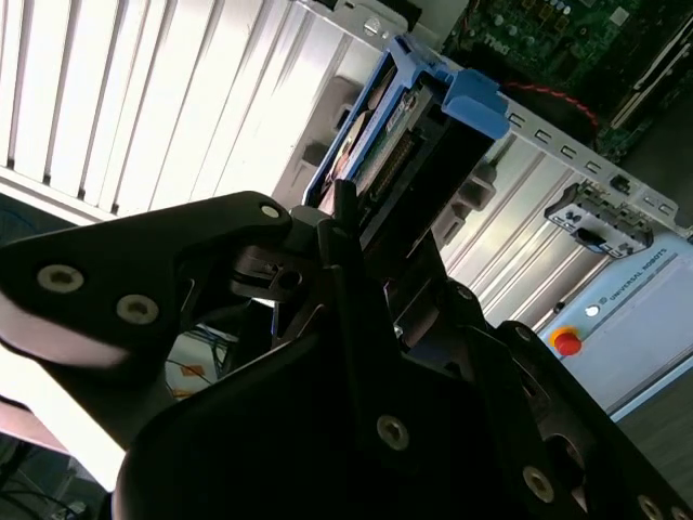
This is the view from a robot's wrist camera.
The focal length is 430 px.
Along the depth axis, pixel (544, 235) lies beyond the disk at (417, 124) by 0.382 m.
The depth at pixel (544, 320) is 0.578 m.
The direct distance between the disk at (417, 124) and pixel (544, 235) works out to 0.439 m.
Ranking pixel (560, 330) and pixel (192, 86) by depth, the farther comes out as pixel (560, 330).
